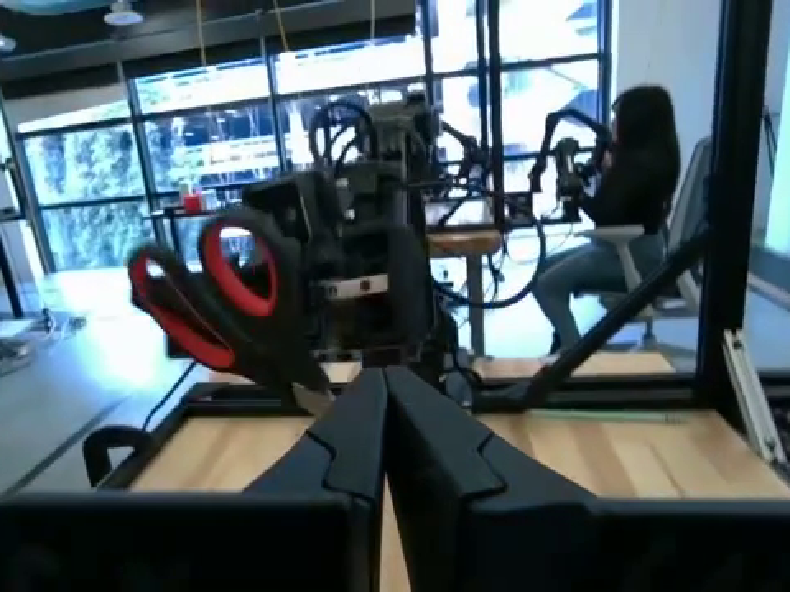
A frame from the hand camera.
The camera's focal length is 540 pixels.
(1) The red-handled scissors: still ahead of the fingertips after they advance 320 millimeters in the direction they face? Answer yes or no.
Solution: no
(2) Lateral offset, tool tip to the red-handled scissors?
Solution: left: 59 millimeters
